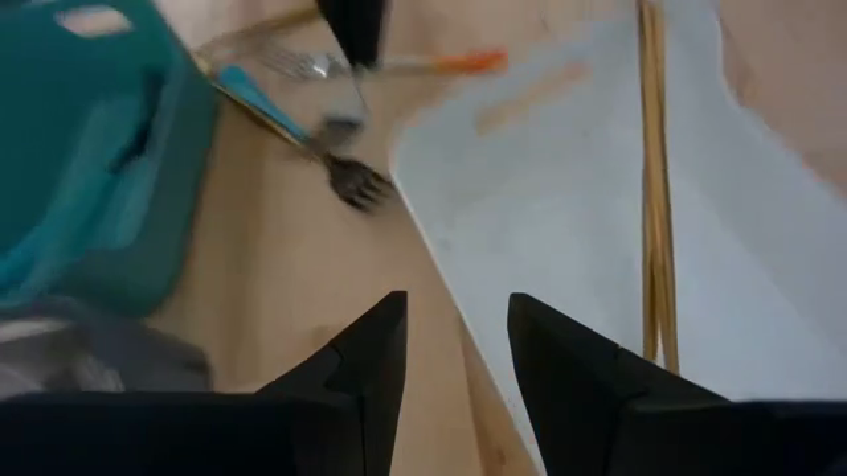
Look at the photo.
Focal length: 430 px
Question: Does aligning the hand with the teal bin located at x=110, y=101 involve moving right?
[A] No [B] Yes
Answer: [A]

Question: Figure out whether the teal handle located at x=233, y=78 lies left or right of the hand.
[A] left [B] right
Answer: [A]

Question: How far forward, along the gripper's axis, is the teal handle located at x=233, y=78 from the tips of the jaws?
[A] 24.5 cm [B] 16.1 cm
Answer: [A]

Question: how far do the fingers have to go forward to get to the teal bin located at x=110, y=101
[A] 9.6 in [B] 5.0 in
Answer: [A]

